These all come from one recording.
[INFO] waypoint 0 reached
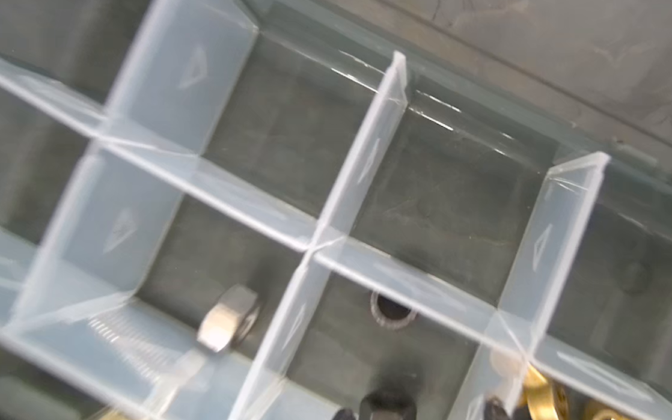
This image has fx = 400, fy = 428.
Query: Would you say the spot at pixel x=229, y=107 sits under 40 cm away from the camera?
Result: yes
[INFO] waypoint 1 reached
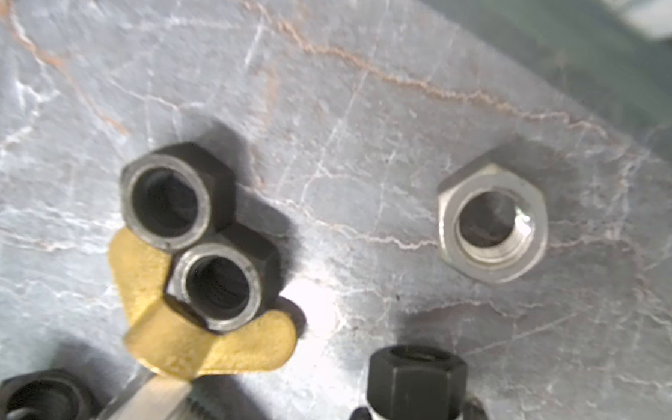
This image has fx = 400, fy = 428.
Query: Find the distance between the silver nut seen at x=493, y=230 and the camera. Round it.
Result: I'd say 9 cm.
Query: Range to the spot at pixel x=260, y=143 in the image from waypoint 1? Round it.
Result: Around 10 cm.
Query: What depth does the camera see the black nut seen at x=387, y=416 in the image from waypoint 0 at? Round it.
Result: About 16 cm.
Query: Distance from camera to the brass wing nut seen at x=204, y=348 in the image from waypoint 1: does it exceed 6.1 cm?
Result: yes
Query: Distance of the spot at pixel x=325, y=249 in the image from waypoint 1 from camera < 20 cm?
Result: yes
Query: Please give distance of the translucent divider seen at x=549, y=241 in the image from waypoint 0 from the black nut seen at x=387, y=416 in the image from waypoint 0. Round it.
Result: approx 9 cm
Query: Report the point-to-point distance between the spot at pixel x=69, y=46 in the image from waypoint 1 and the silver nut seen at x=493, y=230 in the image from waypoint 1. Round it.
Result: Around 11 cm, point to point.
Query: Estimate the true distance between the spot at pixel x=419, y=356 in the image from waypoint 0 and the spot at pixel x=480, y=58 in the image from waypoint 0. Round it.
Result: Around 12 cm.
